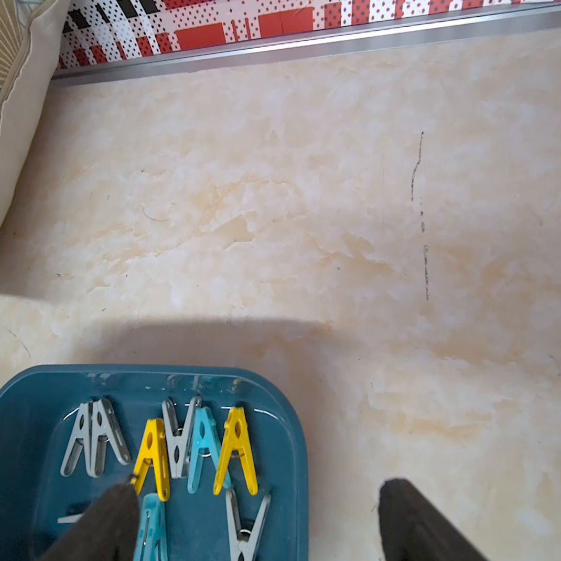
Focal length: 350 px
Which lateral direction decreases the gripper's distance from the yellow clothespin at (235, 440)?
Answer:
left
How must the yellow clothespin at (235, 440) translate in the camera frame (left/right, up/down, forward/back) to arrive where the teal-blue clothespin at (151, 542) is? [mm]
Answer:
left: 60, then down: 68, then back: 3
